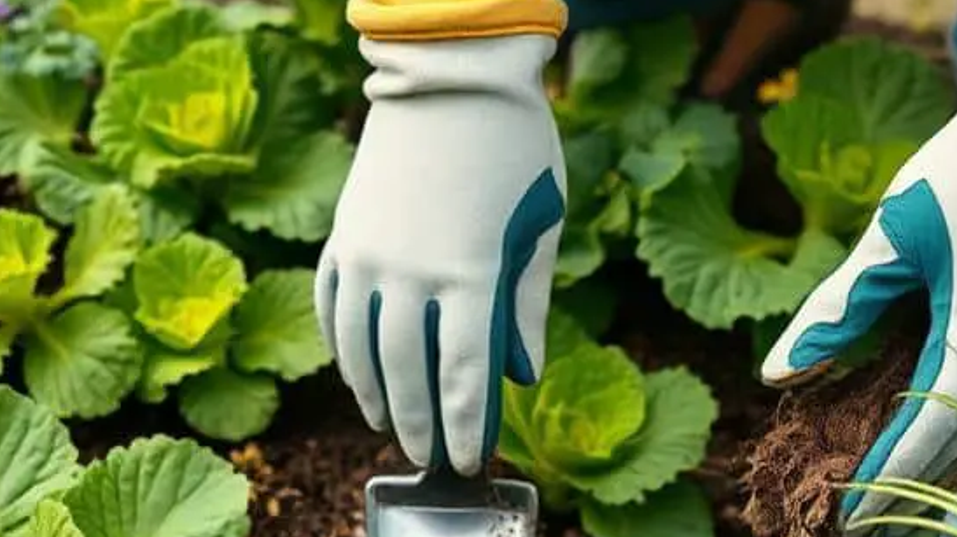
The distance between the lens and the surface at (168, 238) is 1.5 m.
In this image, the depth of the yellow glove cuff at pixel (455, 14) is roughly 1.2 m.
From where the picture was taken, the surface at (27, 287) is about 1.4 m away.
